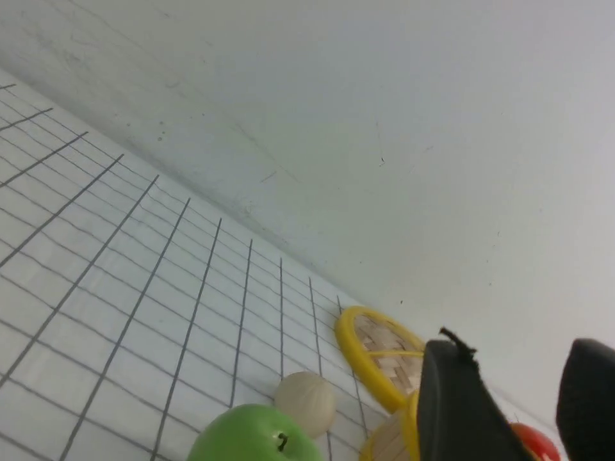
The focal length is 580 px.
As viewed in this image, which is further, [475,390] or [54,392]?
[54,392]

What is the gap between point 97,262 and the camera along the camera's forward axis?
0.465 meters

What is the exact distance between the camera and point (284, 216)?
78.8 centimetres

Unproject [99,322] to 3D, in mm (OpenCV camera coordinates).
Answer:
(-147, 65, 405)

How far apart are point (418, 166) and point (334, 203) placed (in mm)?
120

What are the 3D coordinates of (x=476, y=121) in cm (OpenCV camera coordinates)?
(21.4, -13.8, 74.2)

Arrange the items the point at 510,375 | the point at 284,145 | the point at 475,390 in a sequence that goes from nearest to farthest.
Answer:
the point at 475,390 → the point at 284,145 → the point at 510,375

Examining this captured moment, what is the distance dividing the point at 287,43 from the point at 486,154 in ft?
0.958

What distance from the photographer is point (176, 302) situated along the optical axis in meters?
0.500

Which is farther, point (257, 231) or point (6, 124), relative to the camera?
point (257, 231)

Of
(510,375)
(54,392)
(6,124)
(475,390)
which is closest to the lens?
(475,390)

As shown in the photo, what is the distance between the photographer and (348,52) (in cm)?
70.2

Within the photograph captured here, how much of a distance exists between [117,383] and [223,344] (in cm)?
13.8

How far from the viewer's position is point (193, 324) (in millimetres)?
490

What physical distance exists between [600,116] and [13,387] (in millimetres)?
723

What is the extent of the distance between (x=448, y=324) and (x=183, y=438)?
57.7 centimetres

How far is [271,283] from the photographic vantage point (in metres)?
0.695

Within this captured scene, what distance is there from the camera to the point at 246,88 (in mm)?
715

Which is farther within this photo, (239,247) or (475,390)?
(239,247)

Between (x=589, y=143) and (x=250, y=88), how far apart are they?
439 mm

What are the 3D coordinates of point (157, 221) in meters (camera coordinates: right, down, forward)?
(-0.161, -0.009, 0.618)

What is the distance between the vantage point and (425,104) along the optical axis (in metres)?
0.731

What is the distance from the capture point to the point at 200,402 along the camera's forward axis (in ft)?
1.337
